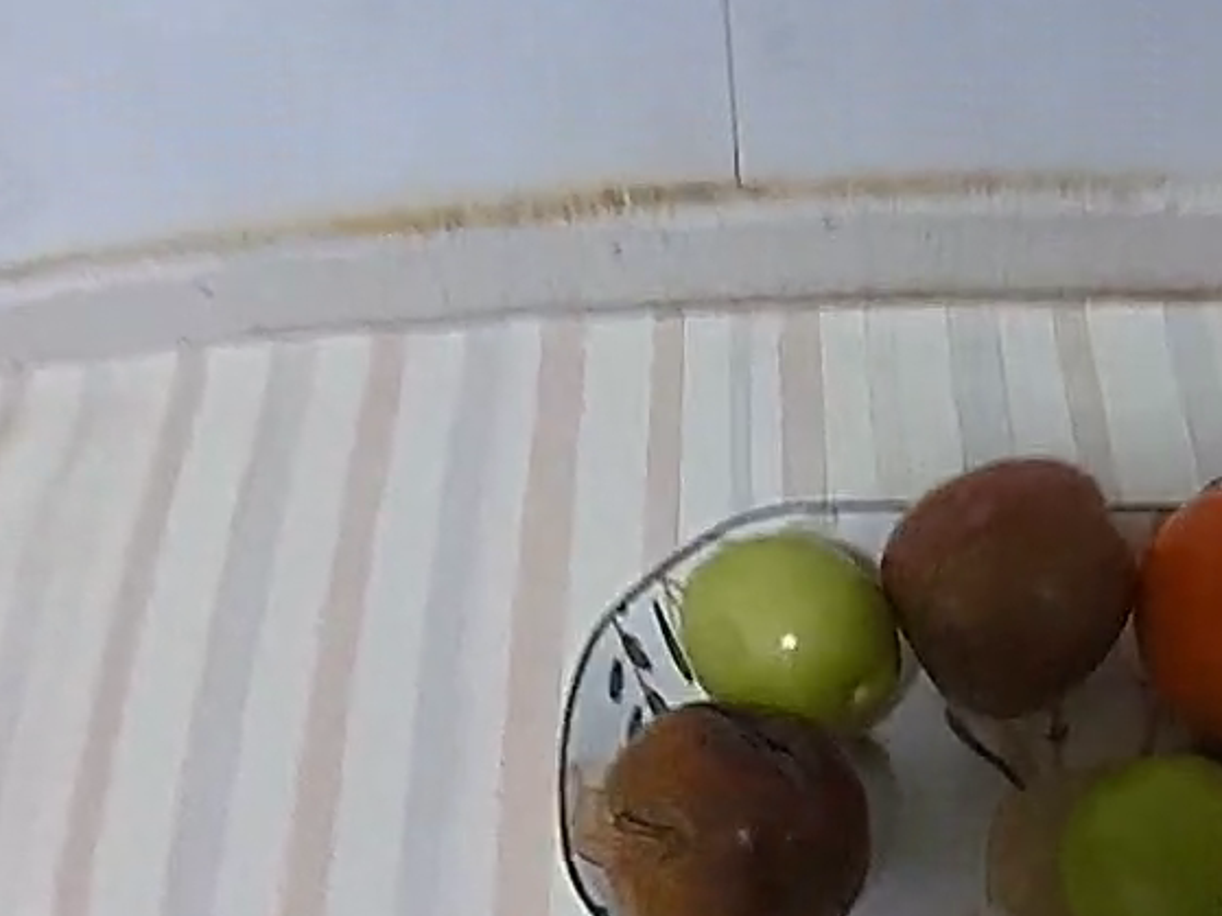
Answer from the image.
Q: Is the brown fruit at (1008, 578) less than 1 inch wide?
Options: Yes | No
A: No
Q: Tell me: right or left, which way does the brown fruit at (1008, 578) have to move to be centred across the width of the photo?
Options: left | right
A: left
